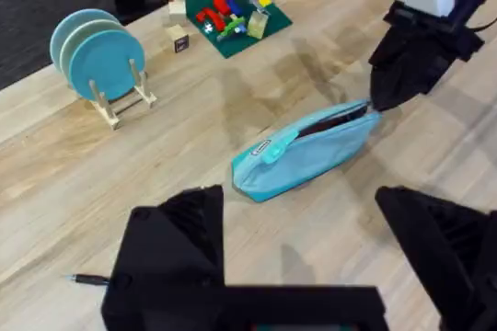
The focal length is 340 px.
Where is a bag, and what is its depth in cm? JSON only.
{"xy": [306, 148], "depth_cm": 43.4}
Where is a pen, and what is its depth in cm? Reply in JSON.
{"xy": [91, 279], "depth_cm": 42.4}
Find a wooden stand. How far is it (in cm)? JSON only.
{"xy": [109, 108], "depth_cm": 49.5}
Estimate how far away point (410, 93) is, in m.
0.415
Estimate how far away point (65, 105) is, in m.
0.530
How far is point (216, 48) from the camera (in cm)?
60.0
